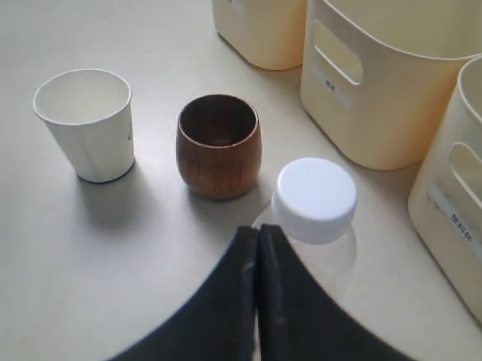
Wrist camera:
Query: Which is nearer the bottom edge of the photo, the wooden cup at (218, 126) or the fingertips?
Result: The fingertips
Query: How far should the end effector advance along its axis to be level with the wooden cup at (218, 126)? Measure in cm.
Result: About 25.1 cm
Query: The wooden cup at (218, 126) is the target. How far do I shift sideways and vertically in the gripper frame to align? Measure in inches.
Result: 1.4 in to the left and 1.5 in down
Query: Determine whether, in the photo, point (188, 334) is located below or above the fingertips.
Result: Below
